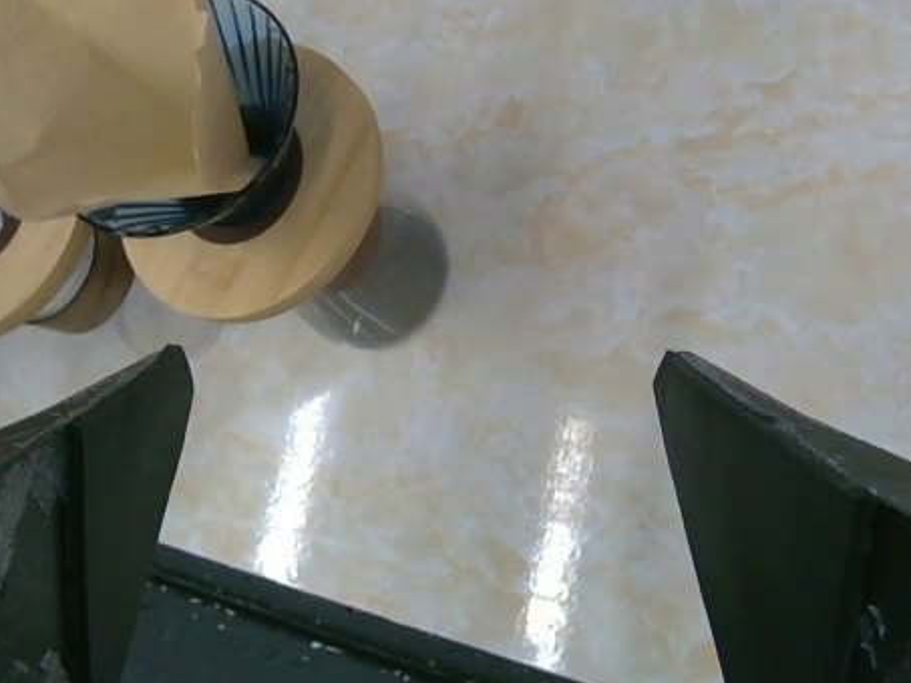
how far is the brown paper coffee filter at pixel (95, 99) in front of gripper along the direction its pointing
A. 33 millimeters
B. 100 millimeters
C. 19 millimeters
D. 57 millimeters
B

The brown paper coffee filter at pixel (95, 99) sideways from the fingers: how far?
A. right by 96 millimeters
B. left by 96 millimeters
B

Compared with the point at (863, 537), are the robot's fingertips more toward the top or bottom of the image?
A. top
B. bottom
A

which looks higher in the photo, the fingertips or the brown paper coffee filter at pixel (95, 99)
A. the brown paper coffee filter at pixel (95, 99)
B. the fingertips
A

